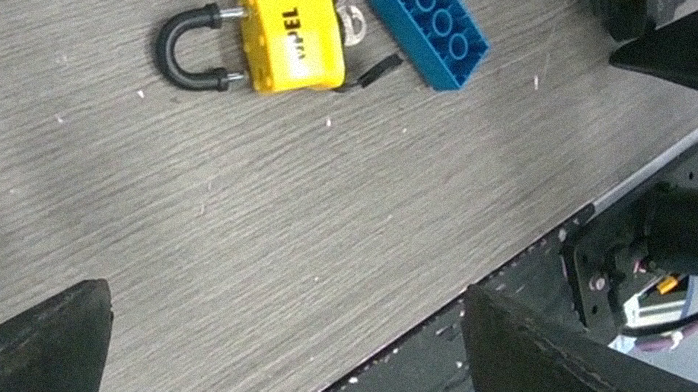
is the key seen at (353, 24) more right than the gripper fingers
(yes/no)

yes

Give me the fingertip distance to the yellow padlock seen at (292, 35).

My estimate: 15 cm.

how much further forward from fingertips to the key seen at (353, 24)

18 cm ahead.

